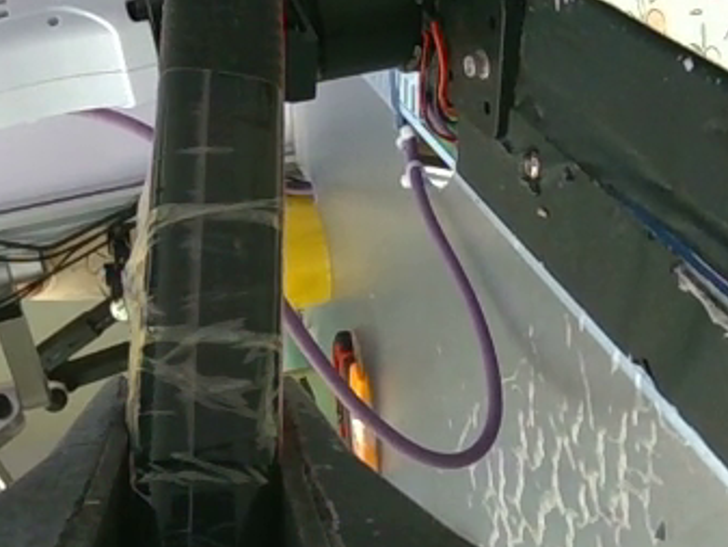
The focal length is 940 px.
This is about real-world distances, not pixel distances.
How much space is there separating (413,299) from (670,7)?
33.0 cm

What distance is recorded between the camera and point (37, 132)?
0.777 m

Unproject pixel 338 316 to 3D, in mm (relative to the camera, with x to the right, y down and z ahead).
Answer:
(-26, 39, 842)

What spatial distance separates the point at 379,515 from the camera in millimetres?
88

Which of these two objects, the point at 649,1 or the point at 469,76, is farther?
the point at 469,76

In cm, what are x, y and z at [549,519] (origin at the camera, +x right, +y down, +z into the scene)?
(9.0, 12.4, 48.9)

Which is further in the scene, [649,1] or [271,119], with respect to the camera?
[649,1]

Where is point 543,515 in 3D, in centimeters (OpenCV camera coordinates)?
(8.8, 12.3, 49.6)

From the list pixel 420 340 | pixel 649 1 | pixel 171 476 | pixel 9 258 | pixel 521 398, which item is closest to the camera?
pixel 171 476

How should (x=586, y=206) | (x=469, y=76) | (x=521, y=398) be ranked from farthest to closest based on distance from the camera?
(x=521, y=398) → (x=469, y=76) → (x=586, y=206)

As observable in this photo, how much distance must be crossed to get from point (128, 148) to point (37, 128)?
0.271 ft

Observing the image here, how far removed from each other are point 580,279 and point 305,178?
47.7 centimetres

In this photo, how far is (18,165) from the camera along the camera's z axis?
30.95 inches

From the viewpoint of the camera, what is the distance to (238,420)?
10.4 cm

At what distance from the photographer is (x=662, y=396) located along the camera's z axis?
1.202 feet

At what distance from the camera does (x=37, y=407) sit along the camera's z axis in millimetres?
936

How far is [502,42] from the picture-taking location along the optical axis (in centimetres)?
41.6

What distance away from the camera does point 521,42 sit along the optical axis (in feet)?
1.365

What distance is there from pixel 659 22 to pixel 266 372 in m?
0.261

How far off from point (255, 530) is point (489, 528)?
49.8 centimetres

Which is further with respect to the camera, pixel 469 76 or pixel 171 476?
pixel 469 76

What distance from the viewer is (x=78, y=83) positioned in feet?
1.367

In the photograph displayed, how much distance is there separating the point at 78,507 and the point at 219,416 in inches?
0.84
